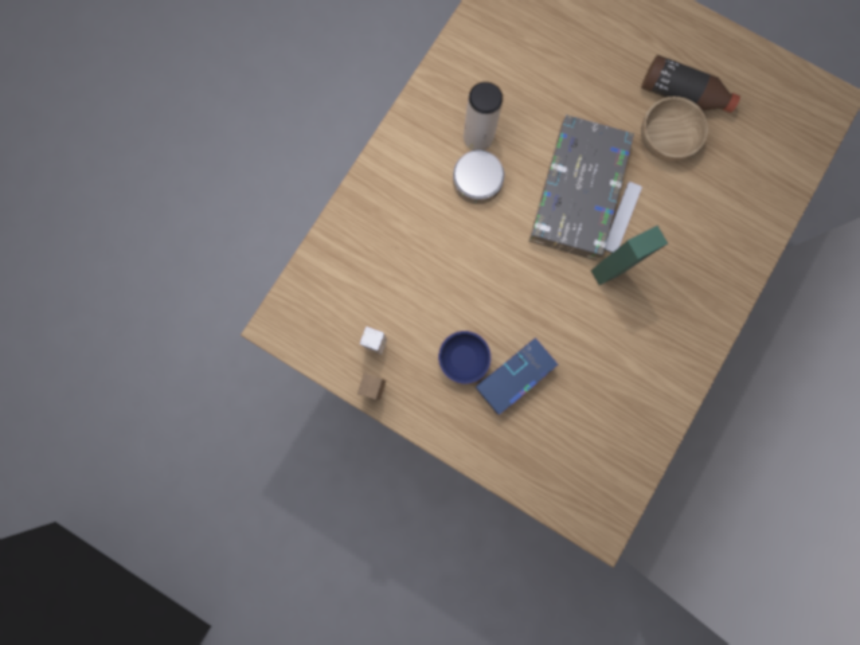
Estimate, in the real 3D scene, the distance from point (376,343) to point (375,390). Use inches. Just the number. 2.8
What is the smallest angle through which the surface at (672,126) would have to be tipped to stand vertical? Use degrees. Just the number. 90
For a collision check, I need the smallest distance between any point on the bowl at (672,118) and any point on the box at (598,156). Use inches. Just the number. 0.6
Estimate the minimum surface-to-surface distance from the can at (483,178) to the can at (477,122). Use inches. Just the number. 0.4
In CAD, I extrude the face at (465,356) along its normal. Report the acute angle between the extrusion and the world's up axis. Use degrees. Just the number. 0
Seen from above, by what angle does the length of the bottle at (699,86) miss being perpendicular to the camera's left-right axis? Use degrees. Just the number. 68
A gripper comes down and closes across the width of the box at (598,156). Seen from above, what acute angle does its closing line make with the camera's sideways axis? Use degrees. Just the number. 15
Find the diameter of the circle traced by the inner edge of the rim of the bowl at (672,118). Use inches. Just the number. 3.9
